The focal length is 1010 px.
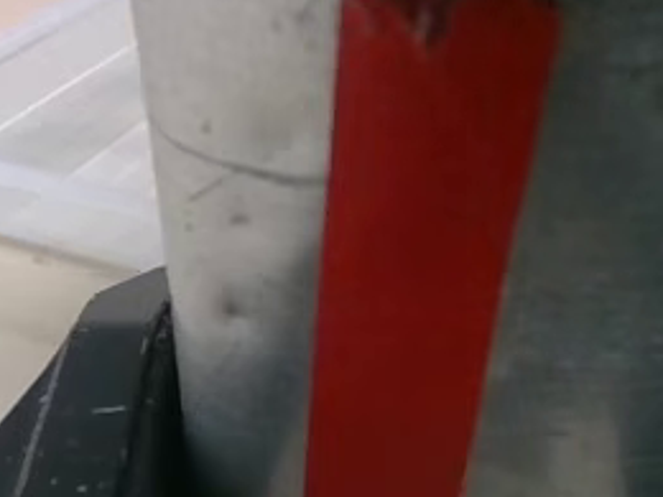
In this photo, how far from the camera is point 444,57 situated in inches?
2.11

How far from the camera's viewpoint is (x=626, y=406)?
0.204ft

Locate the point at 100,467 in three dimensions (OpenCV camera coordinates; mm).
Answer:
(-15, 14, 66)

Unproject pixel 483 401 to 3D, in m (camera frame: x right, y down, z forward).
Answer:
(0.009, 0.009, 0.060)

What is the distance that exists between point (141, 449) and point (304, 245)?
0.021 metres

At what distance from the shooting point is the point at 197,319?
2.62 inches

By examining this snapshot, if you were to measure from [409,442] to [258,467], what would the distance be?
12 mm

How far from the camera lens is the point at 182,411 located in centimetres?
7.6

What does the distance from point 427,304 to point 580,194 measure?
0.010m

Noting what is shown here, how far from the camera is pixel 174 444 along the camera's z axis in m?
0.077

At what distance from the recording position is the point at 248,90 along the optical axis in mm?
57

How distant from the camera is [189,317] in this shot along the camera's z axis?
0.068 m

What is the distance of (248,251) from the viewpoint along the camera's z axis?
6.1 centimetres

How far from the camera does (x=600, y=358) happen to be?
0.195 feet

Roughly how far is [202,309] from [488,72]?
0.024 meters

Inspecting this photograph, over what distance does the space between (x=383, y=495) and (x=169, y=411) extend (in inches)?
0.76

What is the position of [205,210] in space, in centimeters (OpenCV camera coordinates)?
(-0.8, -0.2, 6.2)
